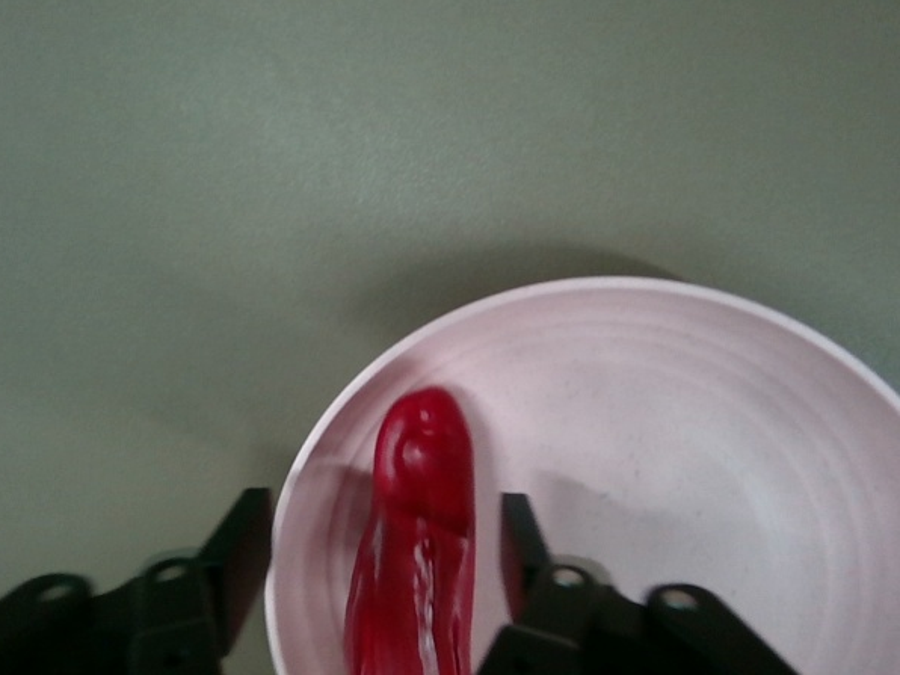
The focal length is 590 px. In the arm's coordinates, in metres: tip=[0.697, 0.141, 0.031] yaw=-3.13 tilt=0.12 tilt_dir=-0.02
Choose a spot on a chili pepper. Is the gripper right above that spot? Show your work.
Chili pepper: at (417, 530)
Where the gripper would land: (384, 540)
Gap right in the picture: about 0.009 m
Gap up in the picture: about 0.004 m
Picture right, in the arm's axes = (cos(yaw), sin(yaw)) = (cos(-3.13), sin(-3.13)) = (-1.000, -0.012)
Picture up, in the arm's axes = (-sin(yaw), cos(yaw)) = (0.012, -1.000)
Move = gap right * picture right + gap up * picture up = 0.009 * (-1.000, -0.012) + 0.004 * (0.012, -1.000) = (-0.009, -0.004) m
Goal = tip + move = (0.697, 0.141) + (-0.009, -0.004) = (0.688, 0.137) m
Distance to move = sqrt((-0.009)^2 + (-0.004)^2) = 0.010 m
Lined up (within 0.02 m)? 0.010 < 0.02, so yes
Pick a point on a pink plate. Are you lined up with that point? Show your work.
Pink plate: at (689, 450)
Where the gripper would land: (384, 540)
Gap right in the picture: about 0.088 m
Gap up in the picture: about 0.020 m
Picture right, in the arm's axes = (cos(yaw), sin(yaw)) = (cos(-3.13), sin(-3.13)) = (-1.000, -0.012)
Picture up, in the arm's axes = (-sin(yaw), cos(yaw)) = (0.012, -1.000)
Move = gap right * picture right + gap up * picture up = 0.088 * (-1.000, -0.012) + 0.020 * (0.012, -1.000) = (-0.088, -0.021) m
Goal = tip + move = (0.697, 0.141) + (-0.088, -0.021) = (0.609, 0.120) m
Distance to move = sqrt((-0.088)^2 + (-0.021)^2) = 0.090 m
Lined up (within 0.02 m)? 0.090 >= 0.02, so no
